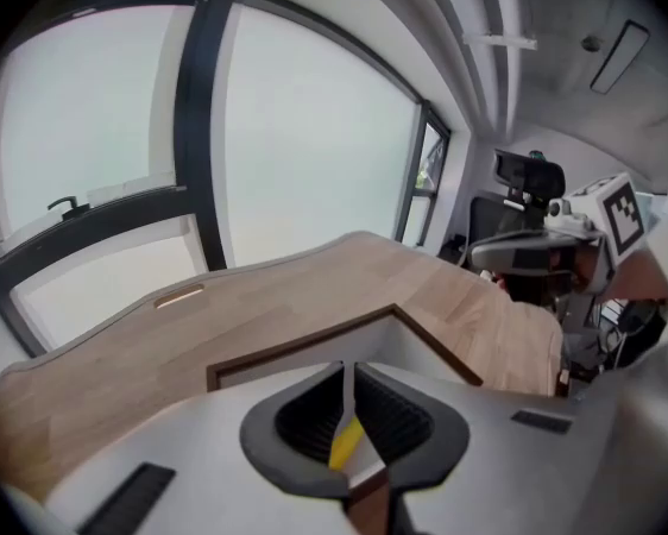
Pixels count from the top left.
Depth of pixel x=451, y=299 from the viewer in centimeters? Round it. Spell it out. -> thirty-seven centimetres
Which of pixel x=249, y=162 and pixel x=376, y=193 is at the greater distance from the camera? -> pixel x=376, y=193
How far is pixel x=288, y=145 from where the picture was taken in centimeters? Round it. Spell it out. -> seventy-six centimetres
